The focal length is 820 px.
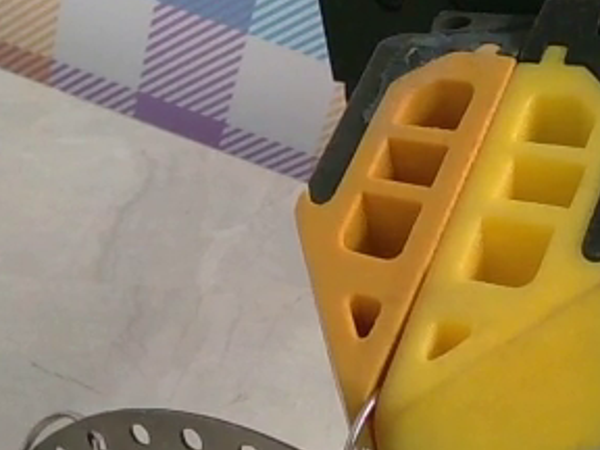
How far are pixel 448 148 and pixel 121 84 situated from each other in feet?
2.261

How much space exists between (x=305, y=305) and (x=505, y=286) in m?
0.425

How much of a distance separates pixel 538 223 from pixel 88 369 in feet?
1.214

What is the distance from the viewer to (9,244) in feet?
1.674

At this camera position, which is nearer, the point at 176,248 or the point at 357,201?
the point at 357,201

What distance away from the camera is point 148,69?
29.87 inches

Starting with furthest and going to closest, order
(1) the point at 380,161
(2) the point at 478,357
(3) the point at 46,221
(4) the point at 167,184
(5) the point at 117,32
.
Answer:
(5) the point at 117,32, (4) the point at 167,184, (3) the point at 46,221, (1) the point at 380,161, (2) the point at 478,357

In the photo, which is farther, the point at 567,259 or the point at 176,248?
the point at 176,248

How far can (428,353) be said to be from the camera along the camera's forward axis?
0.343 feet

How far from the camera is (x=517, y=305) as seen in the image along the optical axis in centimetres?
10.3

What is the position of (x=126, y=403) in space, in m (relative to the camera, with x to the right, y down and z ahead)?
(-0.089, 0.092, 0.427)

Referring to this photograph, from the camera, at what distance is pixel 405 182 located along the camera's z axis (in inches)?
5.03

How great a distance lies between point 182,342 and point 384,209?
371 mm

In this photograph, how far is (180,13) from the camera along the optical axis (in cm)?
72.7

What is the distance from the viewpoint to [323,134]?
0.742 meters

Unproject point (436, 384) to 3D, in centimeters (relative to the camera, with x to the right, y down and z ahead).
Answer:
(1.7, 2.0, 10.1)

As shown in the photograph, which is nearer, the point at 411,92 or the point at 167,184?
the point at 411,92

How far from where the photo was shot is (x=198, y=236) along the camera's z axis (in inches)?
22.46

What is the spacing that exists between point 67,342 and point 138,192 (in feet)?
0.553

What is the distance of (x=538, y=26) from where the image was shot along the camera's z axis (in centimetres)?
12.9

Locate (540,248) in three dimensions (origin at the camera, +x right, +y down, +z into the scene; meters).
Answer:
(0.033, 0.003, 0.109)

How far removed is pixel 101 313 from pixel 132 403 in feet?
0.236

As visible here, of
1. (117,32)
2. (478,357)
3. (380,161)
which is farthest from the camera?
(117,32)
